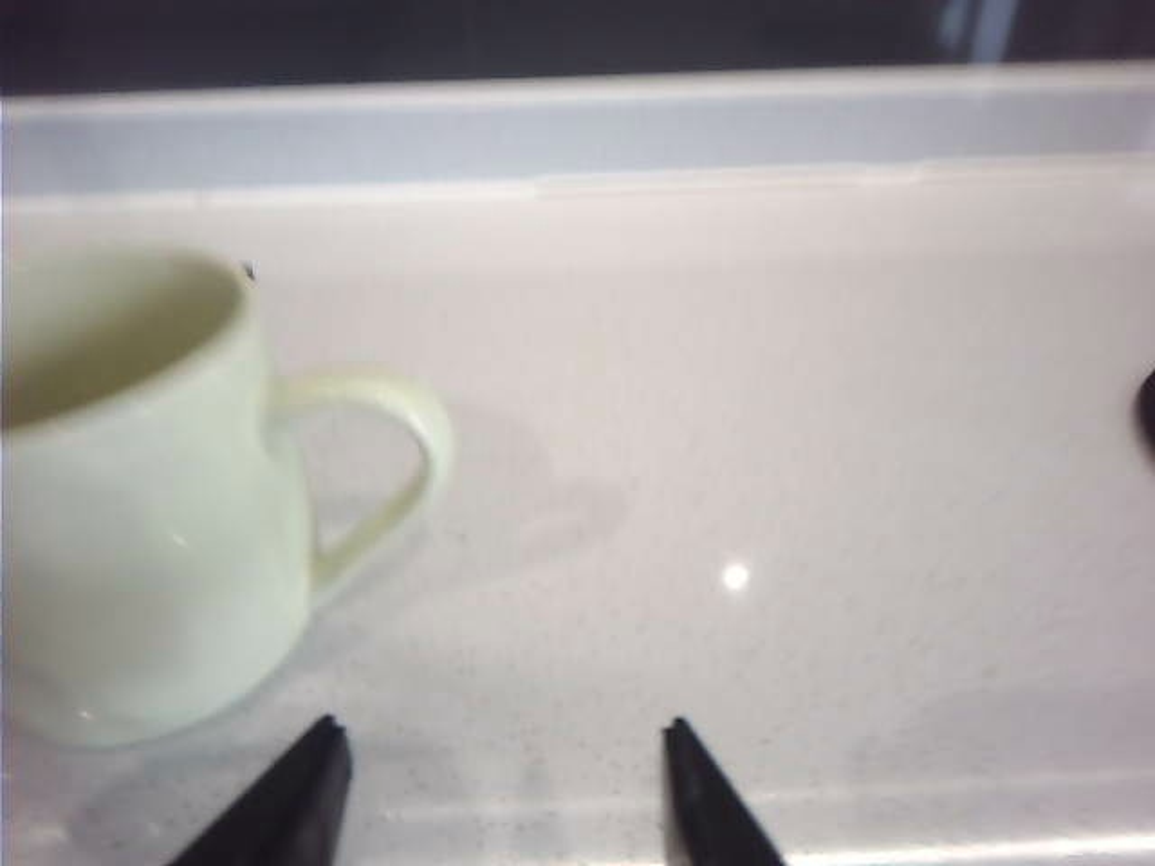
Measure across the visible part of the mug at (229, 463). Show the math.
Physical span ≈ 10.1 cm
Edges: (225, 260), (234, 702)
Apparent span = √((234 - 225)² + (702 - 260)²) = 442 px
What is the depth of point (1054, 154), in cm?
48.0
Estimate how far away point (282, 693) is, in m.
0.198
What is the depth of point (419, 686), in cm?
19.9
